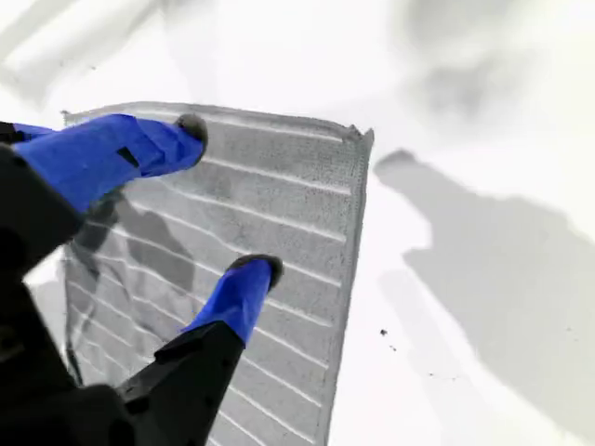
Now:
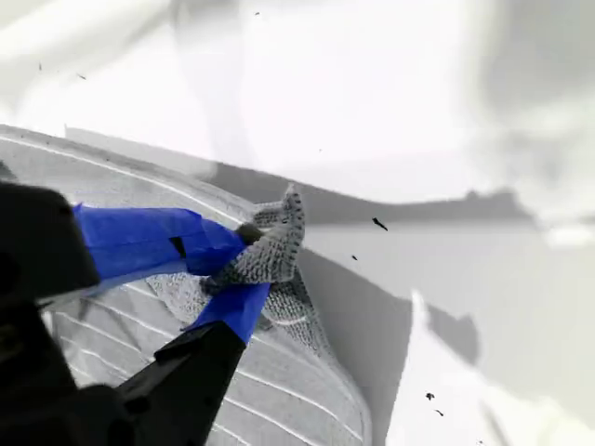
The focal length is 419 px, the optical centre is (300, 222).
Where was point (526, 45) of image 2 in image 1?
out of view
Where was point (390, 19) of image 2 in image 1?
out of view
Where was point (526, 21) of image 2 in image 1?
out of view
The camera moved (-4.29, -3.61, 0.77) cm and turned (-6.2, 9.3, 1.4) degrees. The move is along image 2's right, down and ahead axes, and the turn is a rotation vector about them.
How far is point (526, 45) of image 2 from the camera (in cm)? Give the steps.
Match in image 1: out of view, so can't triangulate
Depth: about 12.7 cm
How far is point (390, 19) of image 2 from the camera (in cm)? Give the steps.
Match in image 1: out of view, so can't triangulate
Depth: about 13.9 cm
